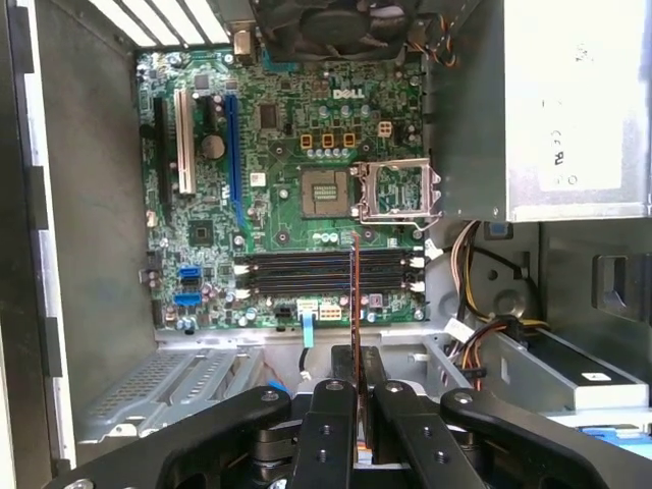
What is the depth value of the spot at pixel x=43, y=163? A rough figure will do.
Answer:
Depth: 20 cm.
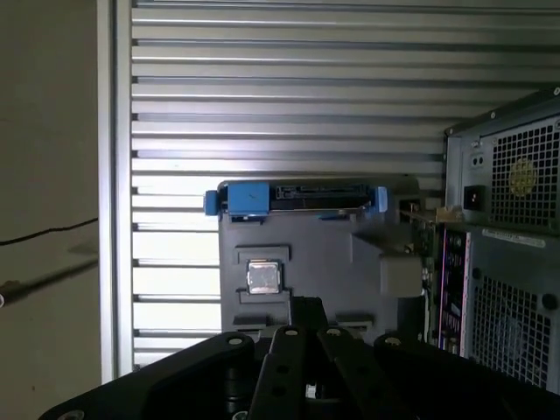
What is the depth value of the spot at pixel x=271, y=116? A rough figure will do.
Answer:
Depth: 37 cm.
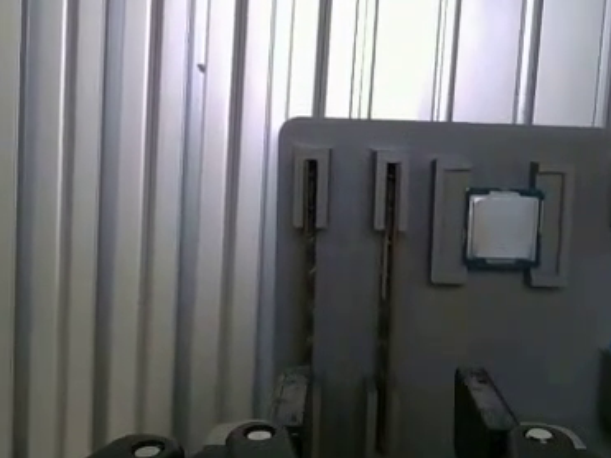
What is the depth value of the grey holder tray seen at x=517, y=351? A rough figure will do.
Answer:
Depth: 31 cm.
